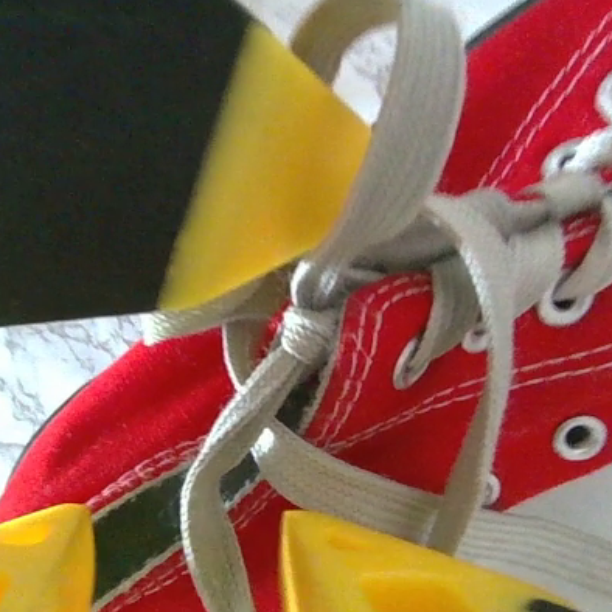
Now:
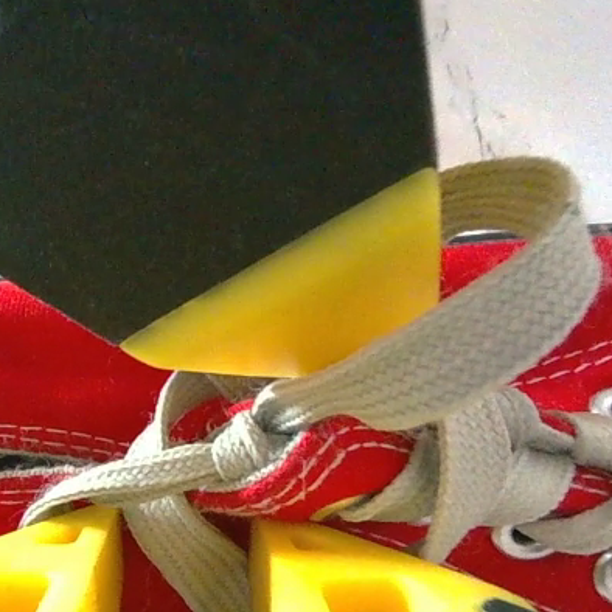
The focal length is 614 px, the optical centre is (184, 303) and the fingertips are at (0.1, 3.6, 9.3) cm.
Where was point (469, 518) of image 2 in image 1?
[506, 311]
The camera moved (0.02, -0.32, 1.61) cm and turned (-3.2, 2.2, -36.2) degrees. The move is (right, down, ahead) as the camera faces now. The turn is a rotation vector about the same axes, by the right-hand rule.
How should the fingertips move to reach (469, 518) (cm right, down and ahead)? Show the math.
In image 1: (506, 311)
Lens distortion: small
Corrected for the turn = (506, 311) rotated by (3.2, -2.2, 36.2) degrees = (421, 456)
Disparity in y = 456 - 518 = -62 px
Pixels from centre = 456 - 303 = 153 px
Depth = (focal length * move down - pixels from centre * move ahead) / disparity = (614 * (-0.32) - 153 * 1.61) / (-62) = (-196.48 - 246.33) / (-62) = -442.81 / (-62) = 7.1 cm
Right of the camera = (x - centre x) * depth / focal length = (469 - 184) * 7.1 / 614 = 3.3 cm
Down from the camera = (y - centre y) * depth / focal length = (518 - 303) * 7.1 / 614 = 2.5 cm
From the fingertips = (right, down, depth) - fingertips = (3.3, 2.5, 7.1) - (0.1, 3.6, 9.3) = (3.2, -1.1, -2.2) cm
Between the fingers? no
